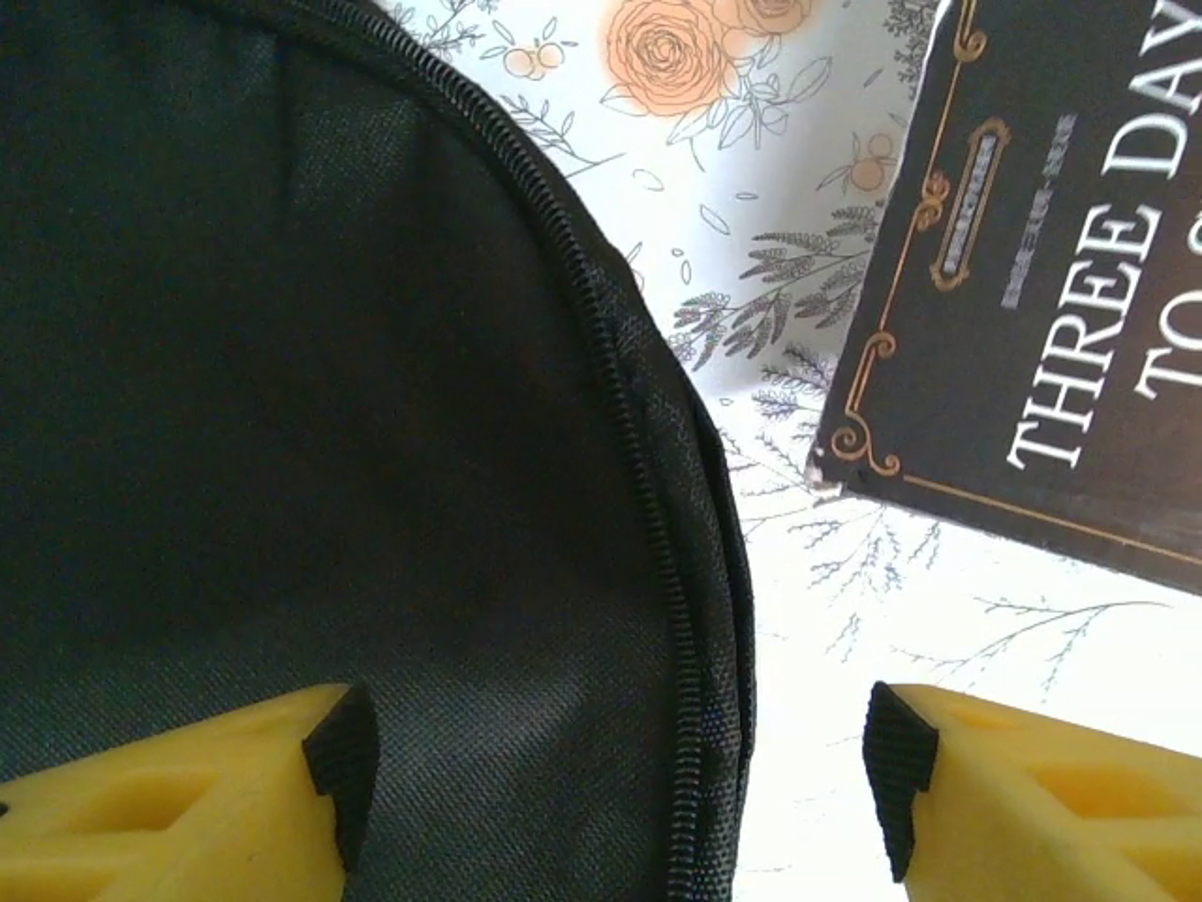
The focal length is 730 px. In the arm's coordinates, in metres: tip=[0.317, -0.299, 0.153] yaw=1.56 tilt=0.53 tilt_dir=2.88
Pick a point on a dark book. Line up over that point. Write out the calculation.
Dark book: pixel (1052, 282)
Spot straight below the gripper: (593, 664)
Offset right in the picture ≈ 0.105 m
Offset up in the picture ≈ 0.075 m
Picture right, in the arm's axes = (cos(yaw), sin(yaw)) = (cos(1.56), sin(1.56)) = (0.011, 1.000)
Picture up, in the arm's axes = (-sin(yaw), cos(yaw)) = (-1.000, 0.011)
Move = offset right × picture right + offset up × picture up = 0.105 × (0.011, 1.000) + 0.075 × (-1.000, 0.011) = (-0.074, 0.106) m
Target = tip + move = (0.317, -0.299) + (-0.074, 0.106) = (0.243, -0.193) m
Distance to move = √((-0.074)² + 0.106²) = 0.129 m
Already lined up (within 0.02 m)? 0.129 ≥ 0.02, so no
